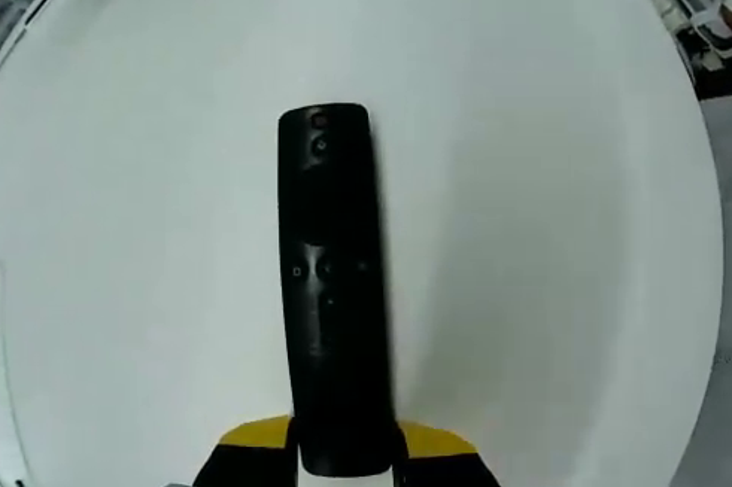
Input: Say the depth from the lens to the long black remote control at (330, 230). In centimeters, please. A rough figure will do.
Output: About 10 cm.
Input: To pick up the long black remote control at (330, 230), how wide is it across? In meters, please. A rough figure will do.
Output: About 0.03 m.
